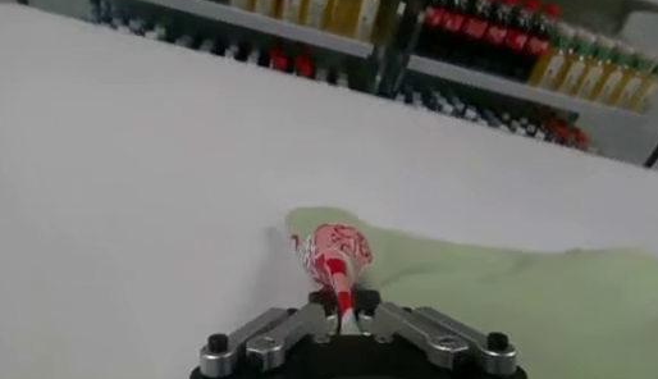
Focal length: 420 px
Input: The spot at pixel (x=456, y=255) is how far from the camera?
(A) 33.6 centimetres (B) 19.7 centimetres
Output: (A)
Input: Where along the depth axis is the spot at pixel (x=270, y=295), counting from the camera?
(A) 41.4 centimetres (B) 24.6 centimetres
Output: (B)
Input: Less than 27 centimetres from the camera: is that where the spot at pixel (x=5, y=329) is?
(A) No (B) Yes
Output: (B)
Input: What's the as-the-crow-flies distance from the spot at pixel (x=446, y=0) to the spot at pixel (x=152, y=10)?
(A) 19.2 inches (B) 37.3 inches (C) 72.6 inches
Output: (B)
